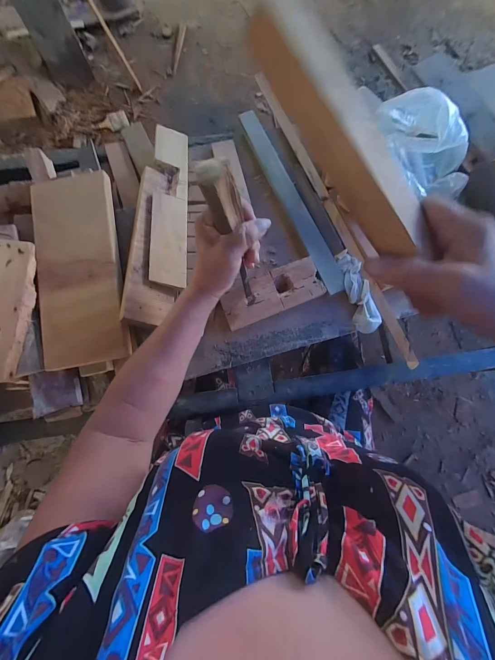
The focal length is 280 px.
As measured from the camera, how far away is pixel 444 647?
0.442 feet

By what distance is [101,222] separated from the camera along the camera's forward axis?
1.320 feet

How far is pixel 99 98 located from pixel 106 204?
5.070 ft

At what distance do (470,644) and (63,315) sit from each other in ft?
1.56

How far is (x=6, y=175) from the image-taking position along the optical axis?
521 millimetres

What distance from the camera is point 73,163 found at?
0.52m

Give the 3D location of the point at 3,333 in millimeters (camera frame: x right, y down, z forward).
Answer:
(-315, 4, 361)

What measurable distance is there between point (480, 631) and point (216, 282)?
30.7cm

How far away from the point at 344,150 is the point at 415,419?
1.20m

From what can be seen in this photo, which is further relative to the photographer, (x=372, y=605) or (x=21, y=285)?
(x=21, y=285)

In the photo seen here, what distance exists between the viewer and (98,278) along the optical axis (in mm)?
388

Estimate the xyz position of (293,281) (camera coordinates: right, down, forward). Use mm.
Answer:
(73, -78, 448)

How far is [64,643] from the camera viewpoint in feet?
0.45

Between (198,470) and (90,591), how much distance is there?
0.09 metres

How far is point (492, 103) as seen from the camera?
1.967ft

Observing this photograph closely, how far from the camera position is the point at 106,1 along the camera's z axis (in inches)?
61.92

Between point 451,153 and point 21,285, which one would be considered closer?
point 21,285

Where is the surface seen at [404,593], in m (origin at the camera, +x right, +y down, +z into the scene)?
(0.083, 0.139, 0.148)

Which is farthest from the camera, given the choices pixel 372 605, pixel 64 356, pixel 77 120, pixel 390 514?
pixel 77 120

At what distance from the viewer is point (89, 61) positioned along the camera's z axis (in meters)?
1.50

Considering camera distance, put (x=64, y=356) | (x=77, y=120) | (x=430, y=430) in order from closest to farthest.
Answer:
(x=64, y=356), (x=430, y=430), (x=77, y=120)

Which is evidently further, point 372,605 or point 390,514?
point 390,514

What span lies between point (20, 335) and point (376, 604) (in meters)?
0.45
